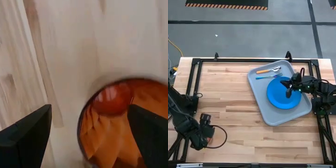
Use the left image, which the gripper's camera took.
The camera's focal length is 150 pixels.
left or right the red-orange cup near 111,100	Right.
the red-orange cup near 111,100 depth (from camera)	9.3 in.
